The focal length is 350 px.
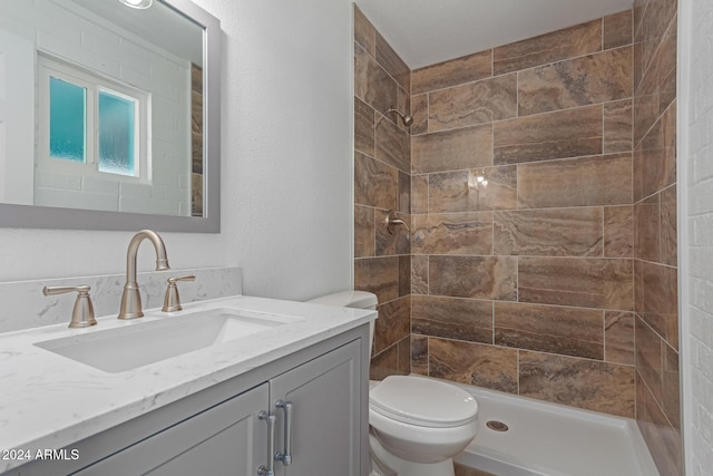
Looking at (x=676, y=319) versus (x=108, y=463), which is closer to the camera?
(x=108, y=463)

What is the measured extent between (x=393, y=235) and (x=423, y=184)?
1.62 ft

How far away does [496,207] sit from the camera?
7.35ft

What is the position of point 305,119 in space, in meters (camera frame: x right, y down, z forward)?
(-0.23, -0.53, 1.57)

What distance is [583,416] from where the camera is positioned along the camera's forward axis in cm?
194

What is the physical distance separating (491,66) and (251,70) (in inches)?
66.8

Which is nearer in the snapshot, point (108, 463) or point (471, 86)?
point (108, 463)

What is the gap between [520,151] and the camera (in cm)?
217

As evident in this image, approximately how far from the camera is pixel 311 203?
1594mm

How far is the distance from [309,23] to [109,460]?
171 centimetres

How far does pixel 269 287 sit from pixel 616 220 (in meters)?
1.89

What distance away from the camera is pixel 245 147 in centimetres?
127

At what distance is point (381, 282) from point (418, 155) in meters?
1.01

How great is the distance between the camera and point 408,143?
251 centimetres

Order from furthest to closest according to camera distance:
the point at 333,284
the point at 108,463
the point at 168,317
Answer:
1. the point at 333,284
2. the point at 168,317
3. the point at 108,463

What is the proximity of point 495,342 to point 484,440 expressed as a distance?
629 millimetres

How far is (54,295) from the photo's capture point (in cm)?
77

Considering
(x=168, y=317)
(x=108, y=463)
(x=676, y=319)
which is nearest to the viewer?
(x=108, y=463)

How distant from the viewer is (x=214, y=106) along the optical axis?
1.14 metres

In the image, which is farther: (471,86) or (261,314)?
(471,86)

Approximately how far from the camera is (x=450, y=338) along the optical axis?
93.2 inches

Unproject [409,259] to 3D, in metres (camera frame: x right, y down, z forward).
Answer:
(0.38, 0.15, 2.51)

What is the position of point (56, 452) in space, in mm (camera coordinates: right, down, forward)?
(-309, 220, 359)
